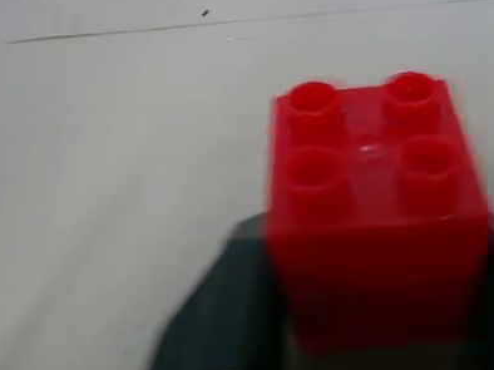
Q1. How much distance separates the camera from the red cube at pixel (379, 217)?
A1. around 6.8 cm

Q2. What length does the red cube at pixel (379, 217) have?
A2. around 4.5 cm

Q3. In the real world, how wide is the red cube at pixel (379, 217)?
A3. around 3.1 cm

